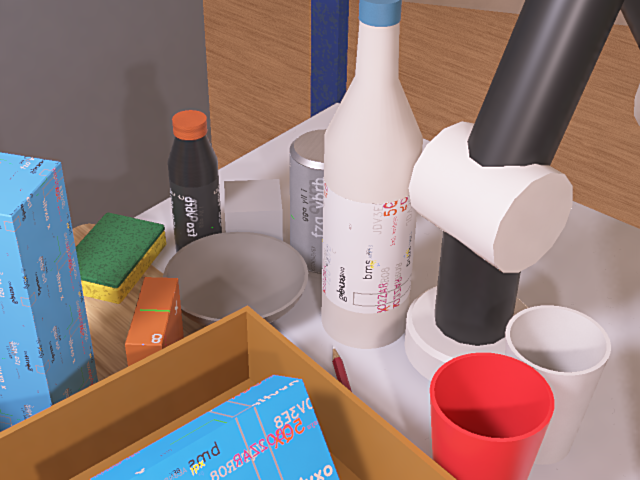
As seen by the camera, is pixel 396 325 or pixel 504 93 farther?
pixel 396 325

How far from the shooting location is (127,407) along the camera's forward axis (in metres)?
0.72

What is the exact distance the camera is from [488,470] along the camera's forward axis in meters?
0.63

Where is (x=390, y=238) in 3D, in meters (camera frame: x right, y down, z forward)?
(0.055, -0.001, 0.774)

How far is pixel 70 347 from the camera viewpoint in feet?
2.41

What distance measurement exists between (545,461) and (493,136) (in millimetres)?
246

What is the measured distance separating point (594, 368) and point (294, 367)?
0.708ft

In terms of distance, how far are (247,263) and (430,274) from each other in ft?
0.56

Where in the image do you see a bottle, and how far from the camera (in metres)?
[193,180], 0.879 metres

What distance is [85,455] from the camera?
71.8 centimetres

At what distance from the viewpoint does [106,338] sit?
0.85 meters

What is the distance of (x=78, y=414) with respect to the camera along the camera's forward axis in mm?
693

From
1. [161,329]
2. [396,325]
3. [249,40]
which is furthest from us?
[249,40]

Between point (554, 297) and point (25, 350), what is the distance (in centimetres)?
46.9

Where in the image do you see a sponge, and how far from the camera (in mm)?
(117, 255), 899 mm

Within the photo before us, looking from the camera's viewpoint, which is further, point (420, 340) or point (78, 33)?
point (78, 33)

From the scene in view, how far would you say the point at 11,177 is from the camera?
0.66 metres

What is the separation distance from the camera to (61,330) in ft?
2.35

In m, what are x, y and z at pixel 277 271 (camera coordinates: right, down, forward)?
(-0.039, 0.029, 0.903)
